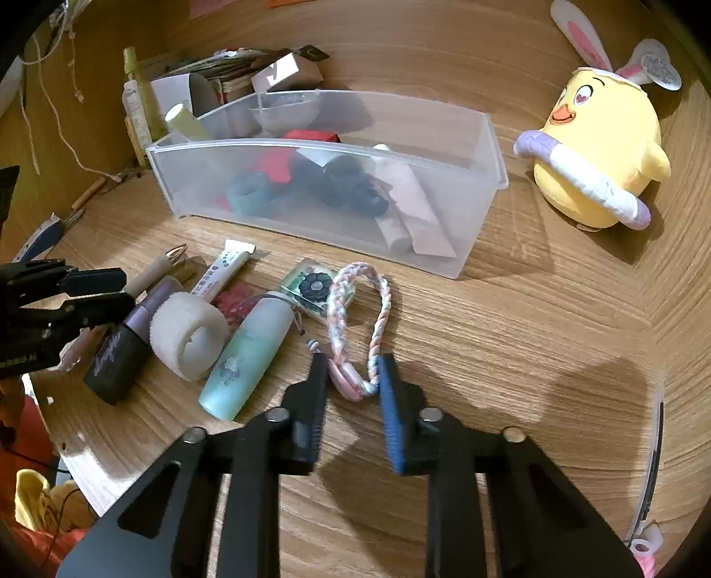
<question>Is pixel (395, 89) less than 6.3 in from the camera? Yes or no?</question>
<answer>no</answer>
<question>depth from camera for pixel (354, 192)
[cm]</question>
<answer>14.0</answer>
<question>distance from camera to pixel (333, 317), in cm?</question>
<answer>12.9</answer>
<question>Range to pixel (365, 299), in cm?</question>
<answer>15.7</answer>
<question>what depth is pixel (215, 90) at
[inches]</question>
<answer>10.2</answer>
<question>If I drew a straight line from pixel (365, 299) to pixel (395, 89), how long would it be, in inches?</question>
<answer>12.5</answer>
